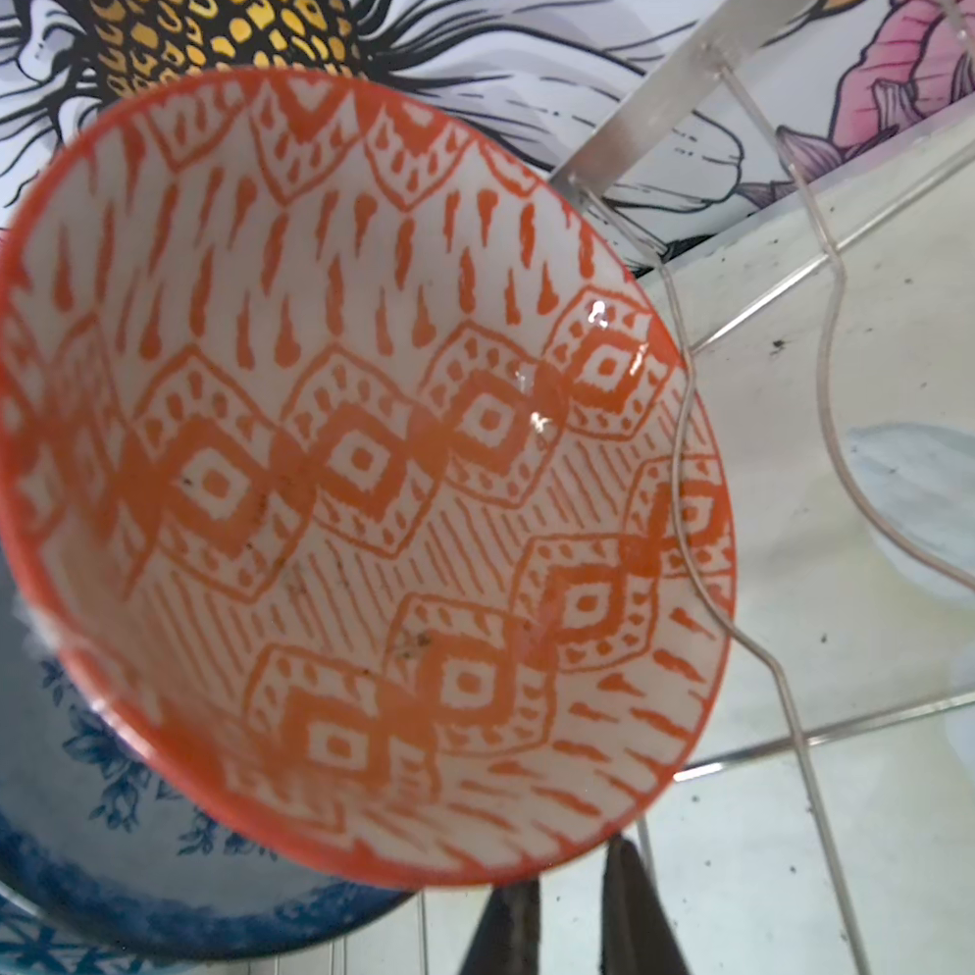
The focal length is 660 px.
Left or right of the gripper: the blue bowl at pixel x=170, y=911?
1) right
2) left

2

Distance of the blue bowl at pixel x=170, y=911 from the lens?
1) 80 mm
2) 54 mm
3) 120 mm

3

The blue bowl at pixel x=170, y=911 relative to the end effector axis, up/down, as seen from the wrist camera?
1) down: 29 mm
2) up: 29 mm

1

